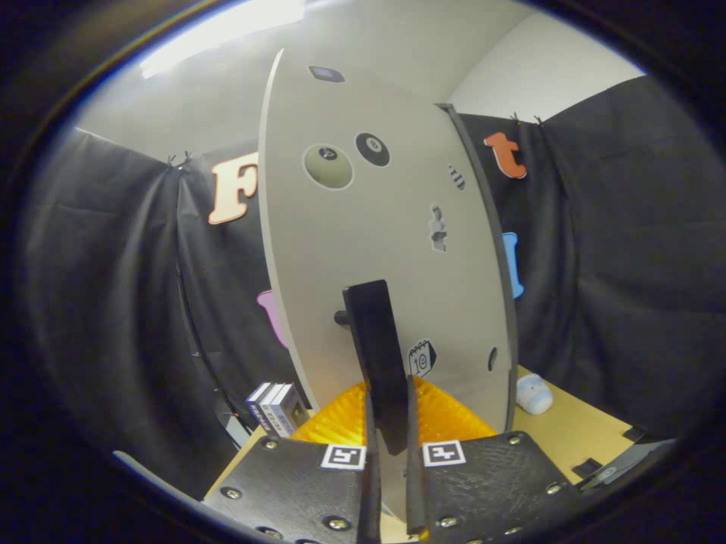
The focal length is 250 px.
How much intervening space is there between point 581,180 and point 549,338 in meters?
0.269

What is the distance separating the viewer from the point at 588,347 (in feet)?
0.733

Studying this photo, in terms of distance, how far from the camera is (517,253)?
0.265 meters

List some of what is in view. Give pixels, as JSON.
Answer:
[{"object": "black handle", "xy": [377, 355]}, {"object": "cabinet door", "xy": [372, 250]}]

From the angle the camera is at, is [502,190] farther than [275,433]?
Yes

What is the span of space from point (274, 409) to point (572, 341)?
0.394 meters

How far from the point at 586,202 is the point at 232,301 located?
20.39 inches

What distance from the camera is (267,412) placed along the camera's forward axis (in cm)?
15.8

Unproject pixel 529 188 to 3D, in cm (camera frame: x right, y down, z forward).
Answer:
(21.7, -13.3, 25.9)

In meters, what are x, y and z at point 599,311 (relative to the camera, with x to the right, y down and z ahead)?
(0.308, 0.057, 0.210)

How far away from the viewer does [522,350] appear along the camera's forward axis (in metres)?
0.265

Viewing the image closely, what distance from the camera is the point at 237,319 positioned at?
0.312 m

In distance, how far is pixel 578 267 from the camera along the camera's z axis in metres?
0.252

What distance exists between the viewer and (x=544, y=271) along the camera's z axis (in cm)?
25.9

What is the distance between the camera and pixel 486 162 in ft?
0.834

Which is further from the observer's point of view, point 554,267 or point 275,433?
point 554,267

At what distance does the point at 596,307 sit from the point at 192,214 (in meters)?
0.594
